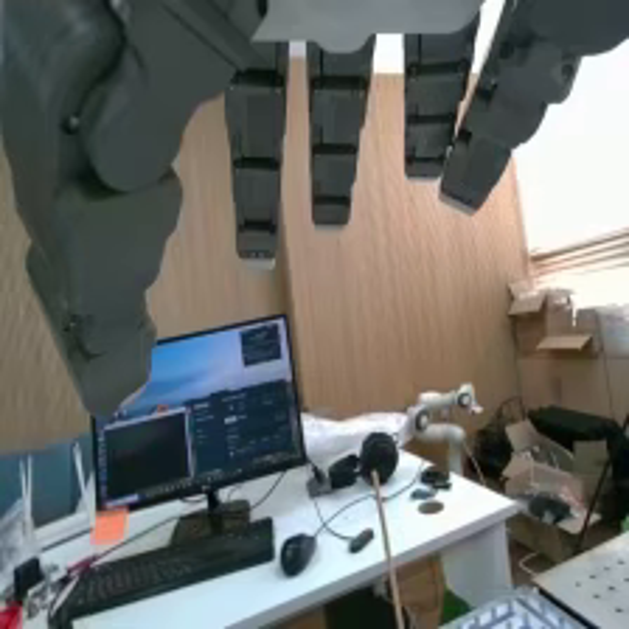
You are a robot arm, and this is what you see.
how long the monitor at (217, 408) is?
Answer:
53.4 cm
Give me the direct distance from the keyboard at (130, 579) to the monitor at (217, 408).
Answer:
35.4 cm
Okay, the keyboard at (130, 579) versus the monitor at (217, 408): which one's closer to the camera?
Answer:
The keyboard
